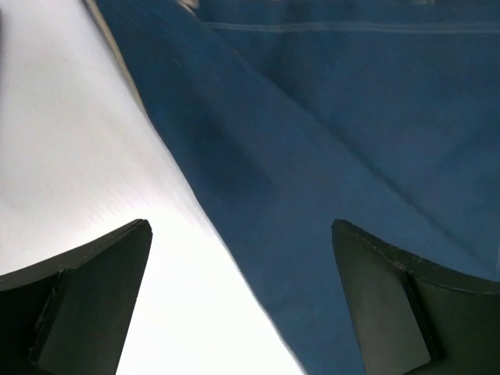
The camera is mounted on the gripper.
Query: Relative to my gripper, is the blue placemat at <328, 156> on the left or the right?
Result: right
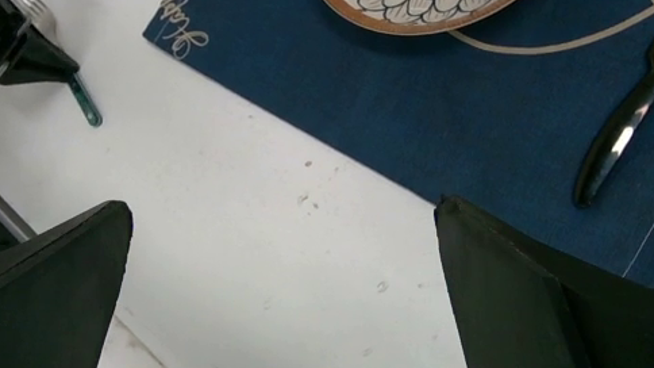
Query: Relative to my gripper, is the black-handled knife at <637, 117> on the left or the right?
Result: right
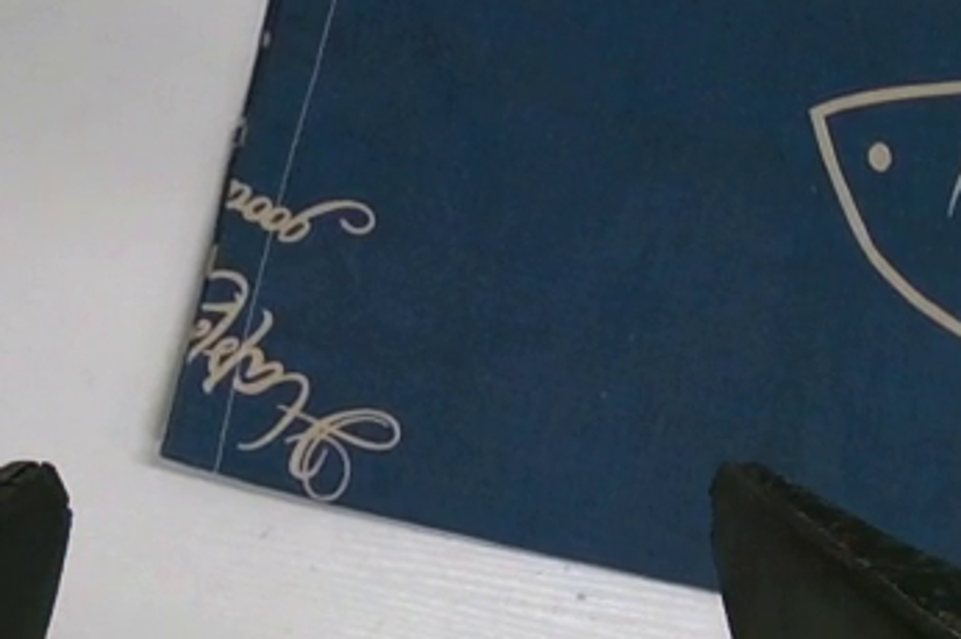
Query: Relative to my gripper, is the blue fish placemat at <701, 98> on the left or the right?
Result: right
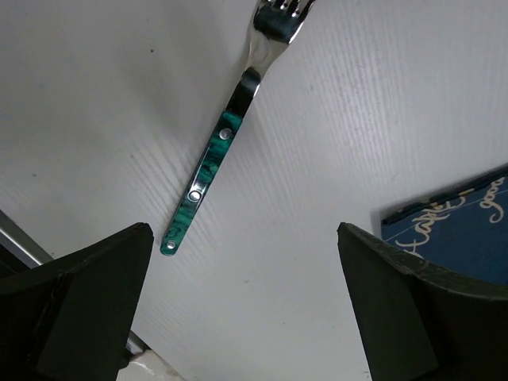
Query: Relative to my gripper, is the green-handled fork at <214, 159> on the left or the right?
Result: left
